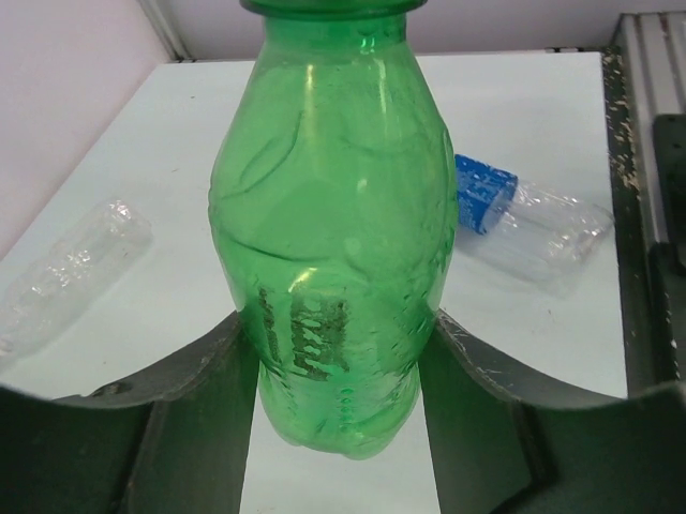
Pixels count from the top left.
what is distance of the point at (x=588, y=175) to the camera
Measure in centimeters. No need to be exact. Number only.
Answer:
43
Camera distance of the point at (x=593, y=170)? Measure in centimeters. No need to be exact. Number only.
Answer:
44
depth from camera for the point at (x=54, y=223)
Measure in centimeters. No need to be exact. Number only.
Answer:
56
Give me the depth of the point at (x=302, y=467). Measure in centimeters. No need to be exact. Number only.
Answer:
33
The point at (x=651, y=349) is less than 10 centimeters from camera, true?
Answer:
Nope.
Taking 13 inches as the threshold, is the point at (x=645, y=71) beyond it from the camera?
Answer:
Yep.
